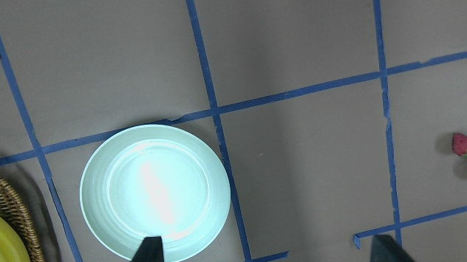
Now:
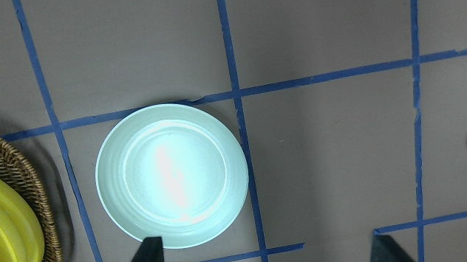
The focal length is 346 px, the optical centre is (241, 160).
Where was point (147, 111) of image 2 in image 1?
[128, 132]
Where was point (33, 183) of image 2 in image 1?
[17, 208]
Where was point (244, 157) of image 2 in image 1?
[225, 171]
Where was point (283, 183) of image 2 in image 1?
[264, 195]
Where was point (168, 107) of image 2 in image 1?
[149, 127]
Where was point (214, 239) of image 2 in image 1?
[200, 253]
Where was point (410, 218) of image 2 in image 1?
[387, 221]
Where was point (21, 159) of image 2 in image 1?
[4, 185]
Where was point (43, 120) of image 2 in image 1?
[25, 145]
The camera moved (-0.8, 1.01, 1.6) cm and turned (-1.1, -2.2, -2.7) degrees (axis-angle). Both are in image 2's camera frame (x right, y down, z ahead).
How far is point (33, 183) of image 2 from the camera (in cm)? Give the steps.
Same point in image 1: (17, 208)
Lens distortion: small
Corrected for the turn = (17, 208) rotated by (1.1, 2.2, 2.7) degrees = (34, 190)
Parallax in y = 190 − 183 = 7 px, too small to triangulate
Depth by eye ≈ 43.8 cm
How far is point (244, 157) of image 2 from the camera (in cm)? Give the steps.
Same point in image 1: (225, 171)
Lens distortion: small
Corrected for the turn = (225, 171) rotated by (1.1, 2.2, 2.7) degrees = (238, 164)
Parallax in y = 164 − 157 = 7 px, too small to triangulate
Depth by eye ≈ 45.2 cm
